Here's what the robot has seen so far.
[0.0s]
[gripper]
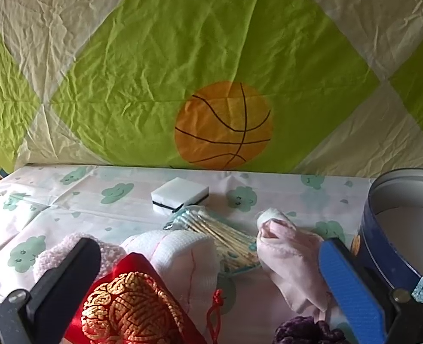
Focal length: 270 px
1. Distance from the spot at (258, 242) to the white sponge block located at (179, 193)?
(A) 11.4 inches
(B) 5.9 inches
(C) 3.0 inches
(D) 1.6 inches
B
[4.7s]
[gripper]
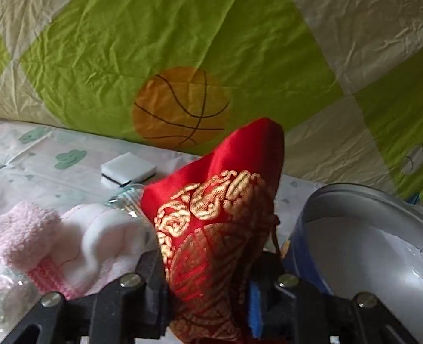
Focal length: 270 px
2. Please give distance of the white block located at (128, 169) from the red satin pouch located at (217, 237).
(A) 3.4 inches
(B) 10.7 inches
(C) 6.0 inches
B
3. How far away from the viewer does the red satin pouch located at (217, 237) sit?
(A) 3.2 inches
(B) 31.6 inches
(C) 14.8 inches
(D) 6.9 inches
A
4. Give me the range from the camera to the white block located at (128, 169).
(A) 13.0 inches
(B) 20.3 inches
A
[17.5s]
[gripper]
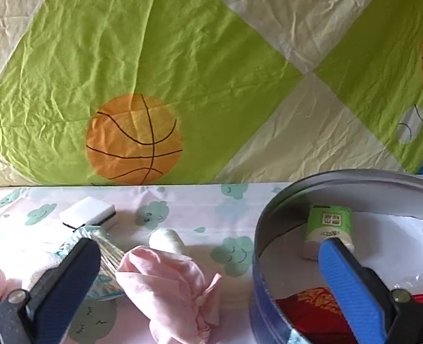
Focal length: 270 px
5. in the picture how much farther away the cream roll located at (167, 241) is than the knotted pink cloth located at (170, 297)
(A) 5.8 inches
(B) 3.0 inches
B
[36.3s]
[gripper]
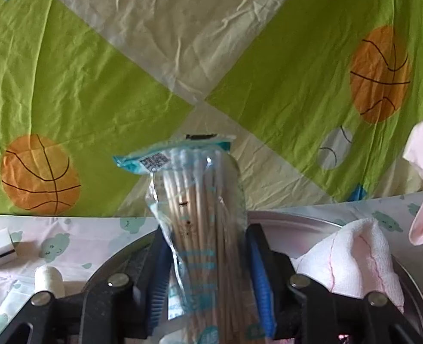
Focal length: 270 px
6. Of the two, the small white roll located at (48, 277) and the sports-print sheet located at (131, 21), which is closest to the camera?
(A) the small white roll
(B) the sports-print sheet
A
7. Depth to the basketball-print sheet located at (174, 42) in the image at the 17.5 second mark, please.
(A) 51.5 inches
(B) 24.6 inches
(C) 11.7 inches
C
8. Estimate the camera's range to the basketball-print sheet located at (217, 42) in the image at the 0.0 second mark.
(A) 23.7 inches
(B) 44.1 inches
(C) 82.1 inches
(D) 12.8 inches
D
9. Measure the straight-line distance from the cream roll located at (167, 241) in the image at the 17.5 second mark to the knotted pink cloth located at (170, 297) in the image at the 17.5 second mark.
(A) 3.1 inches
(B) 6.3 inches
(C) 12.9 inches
A
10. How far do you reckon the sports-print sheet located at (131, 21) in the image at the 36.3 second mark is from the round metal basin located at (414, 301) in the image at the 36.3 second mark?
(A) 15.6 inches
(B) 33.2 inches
A
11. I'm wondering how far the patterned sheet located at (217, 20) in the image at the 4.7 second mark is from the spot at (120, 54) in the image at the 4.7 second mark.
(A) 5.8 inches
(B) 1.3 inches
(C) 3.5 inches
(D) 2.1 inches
A
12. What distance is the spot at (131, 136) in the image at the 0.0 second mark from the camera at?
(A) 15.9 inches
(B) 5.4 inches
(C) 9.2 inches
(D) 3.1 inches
A
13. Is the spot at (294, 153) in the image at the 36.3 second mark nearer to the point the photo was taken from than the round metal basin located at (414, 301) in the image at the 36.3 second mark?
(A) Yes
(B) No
B
